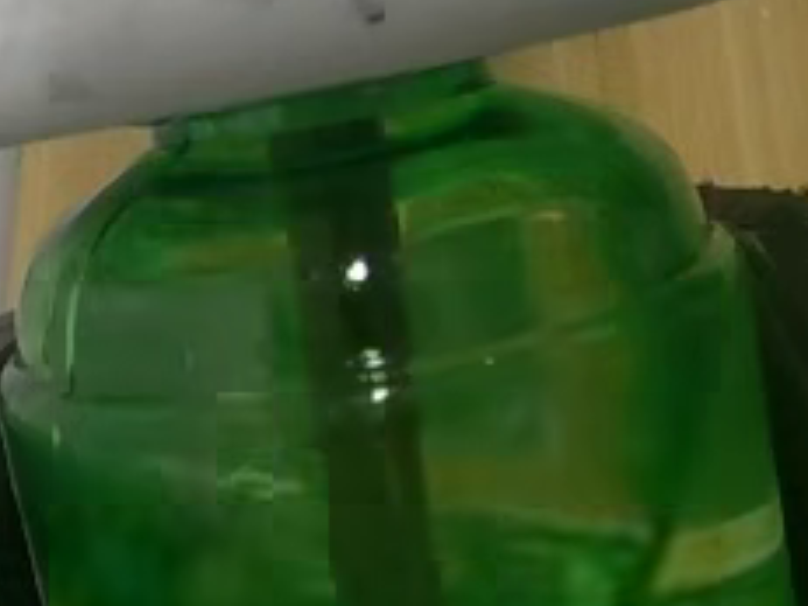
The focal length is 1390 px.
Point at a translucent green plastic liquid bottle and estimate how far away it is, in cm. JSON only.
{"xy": [386, 390], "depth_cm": 6.7}
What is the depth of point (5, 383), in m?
0.078
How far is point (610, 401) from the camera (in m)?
0.069
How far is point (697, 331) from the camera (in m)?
0.072
